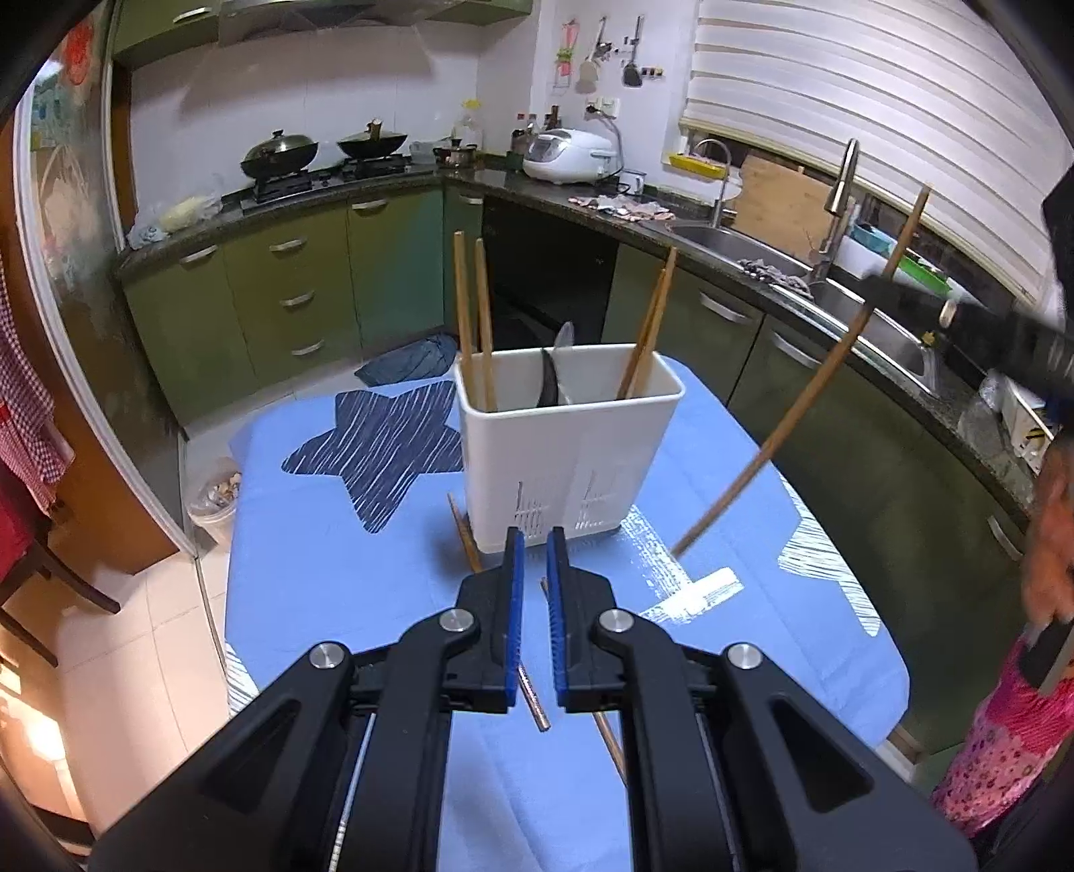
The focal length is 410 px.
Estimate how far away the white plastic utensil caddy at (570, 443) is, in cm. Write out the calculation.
Physical size ≈ 13.8 cm
Edges: (463, 455), (663, 434)
Apparent size = √((663 − 463)² + (455 − 434)²) = 201 px
Distance = focal length × physical size ÷ apparent size = 410 × 13.8 ÷ 201 = 28.1 cm
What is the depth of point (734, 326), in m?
0.788
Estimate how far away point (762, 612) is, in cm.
31.0
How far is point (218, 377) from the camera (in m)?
1.259
